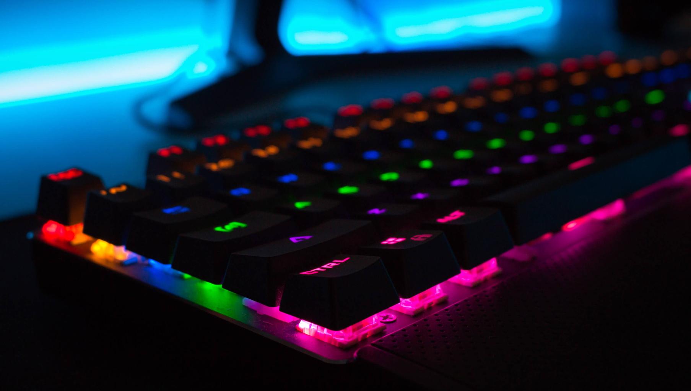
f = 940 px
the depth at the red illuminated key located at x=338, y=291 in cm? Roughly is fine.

19

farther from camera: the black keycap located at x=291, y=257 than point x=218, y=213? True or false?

False

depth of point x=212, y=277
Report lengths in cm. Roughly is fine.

22

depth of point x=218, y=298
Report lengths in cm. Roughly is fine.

22

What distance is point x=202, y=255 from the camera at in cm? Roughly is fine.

22

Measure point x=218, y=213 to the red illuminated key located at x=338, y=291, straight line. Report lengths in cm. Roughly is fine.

6

